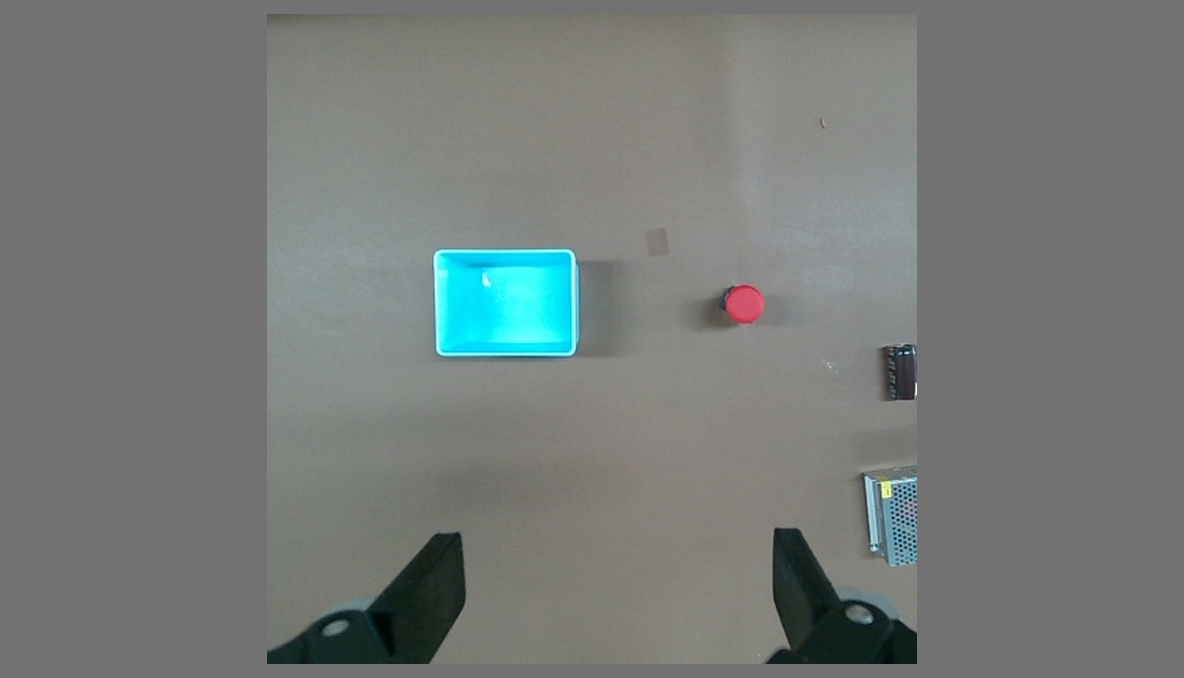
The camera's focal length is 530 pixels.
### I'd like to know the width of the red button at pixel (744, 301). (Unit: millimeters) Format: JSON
{"estimate_mm": 42}

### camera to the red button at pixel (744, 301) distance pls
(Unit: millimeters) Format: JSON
{"estimate_mm": 527}

